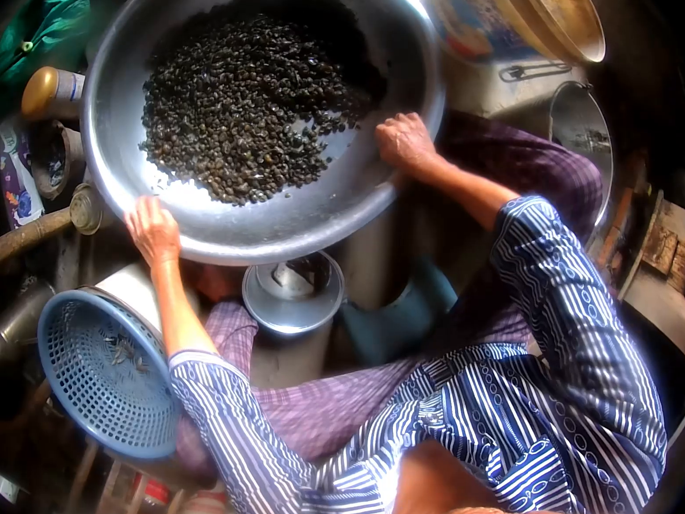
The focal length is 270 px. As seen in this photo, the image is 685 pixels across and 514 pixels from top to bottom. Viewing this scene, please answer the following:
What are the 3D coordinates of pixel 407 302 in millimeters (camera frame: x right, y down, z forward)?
(134, 92, 540)

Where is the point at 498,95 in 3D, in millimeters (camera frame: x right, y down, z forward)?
(439, -448, 557)

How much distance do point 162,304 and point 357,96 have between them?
0.533 m

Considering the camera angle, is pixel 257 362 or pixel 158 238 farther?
pixel 257 362

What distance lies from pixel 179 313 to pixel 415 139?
1.395 ft

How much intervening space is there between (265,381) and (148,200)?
659mm

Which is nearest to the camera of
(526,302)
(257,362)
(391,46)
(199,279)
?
(526,302)

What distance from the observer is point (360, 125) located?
531 mm

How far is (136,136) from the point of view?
36.0 cm

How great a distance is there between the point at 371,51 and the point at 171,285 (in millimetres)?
576

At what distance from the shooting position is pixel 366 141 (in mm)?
534

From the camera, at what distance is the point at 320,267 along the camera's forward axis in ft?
2.102

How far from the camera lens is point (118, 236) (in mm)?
508

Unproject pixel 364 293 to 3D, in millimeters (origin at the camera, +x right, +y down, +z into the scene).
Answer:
(58, 94, 690)

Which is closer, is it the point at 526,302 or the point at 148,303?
the point at 526,302

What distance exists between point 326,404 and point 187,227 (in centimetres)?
38.3

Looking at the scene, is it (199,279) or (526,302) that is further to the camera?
(199,279)

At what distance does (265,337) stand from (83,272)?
604mm

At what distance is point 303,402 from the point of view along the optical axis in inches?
13.37

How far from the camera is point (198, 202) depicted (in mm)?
496

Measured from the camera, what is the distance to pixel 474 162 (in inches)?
15.74

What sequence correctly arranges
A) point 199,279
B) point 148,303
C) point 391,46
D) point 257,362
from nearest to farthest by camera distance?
point 148,303 → point 391,46 → point 199,279 → point 257,362

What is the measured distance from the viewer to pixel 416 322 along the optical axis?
503 millimetres
